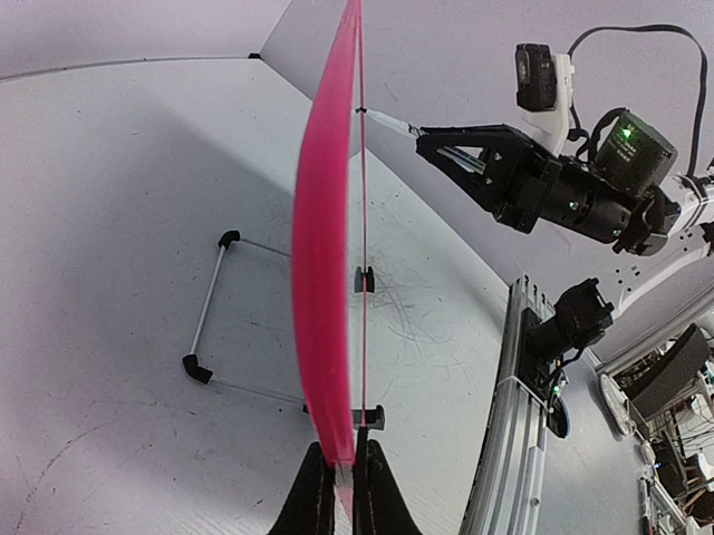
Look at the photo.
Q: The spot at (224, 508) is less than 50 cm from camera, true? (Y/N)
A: Y
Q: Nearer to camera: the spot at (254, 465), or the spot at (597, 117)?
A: the spot at (254, 465)
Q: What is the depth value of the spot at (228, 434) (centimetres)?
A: 24.7 cm
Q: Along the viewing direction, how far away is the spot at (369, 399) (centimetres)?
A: 34.2 cm
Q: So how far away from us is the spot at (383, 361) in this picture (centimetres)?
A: 38.4 cm
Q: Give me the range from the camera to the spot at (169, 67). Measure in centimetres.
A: 50.8 cm
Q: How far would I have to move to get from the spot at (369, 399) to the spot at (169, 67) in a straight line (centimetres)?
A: 56.1 cm
